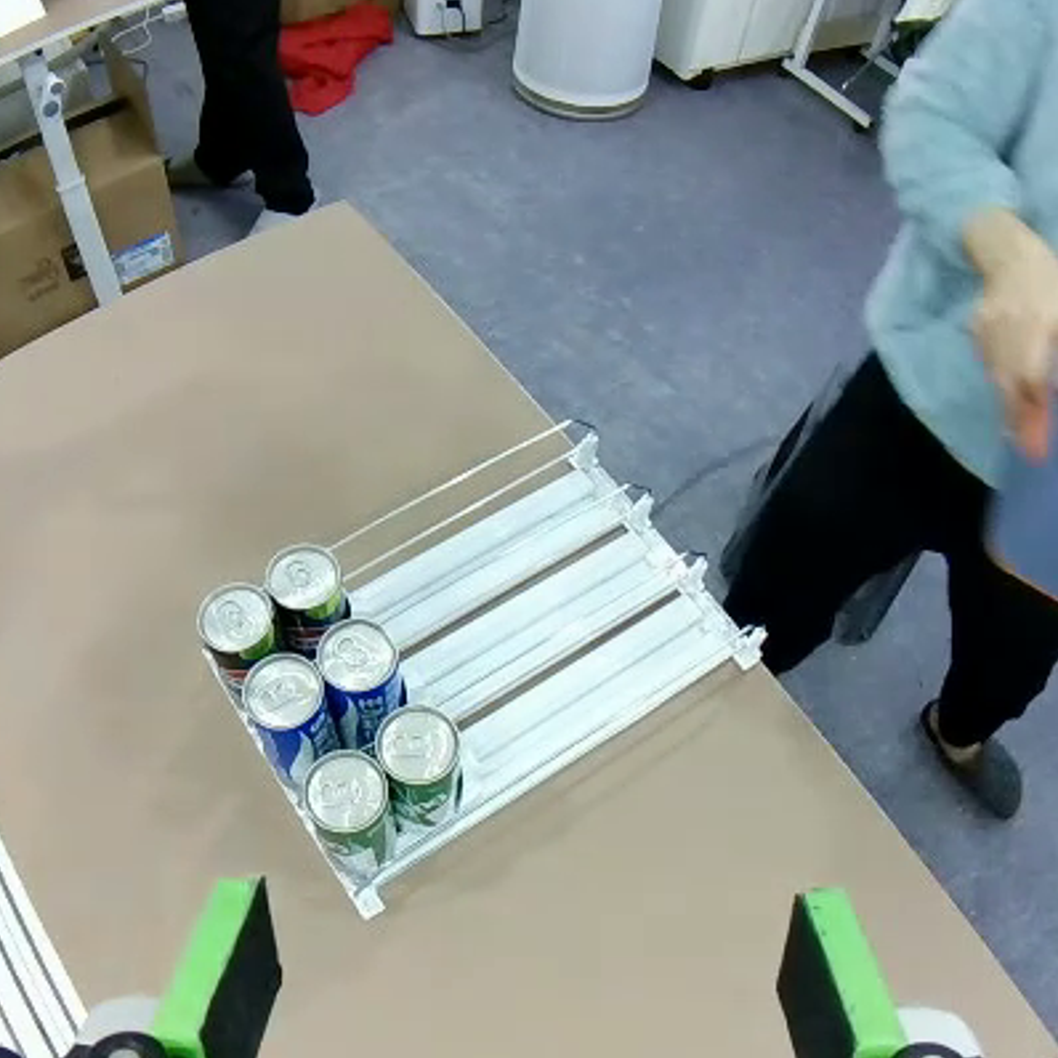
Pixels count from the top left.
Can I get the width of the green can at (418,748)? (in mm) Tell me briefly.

That'd be about 45 millimeters.

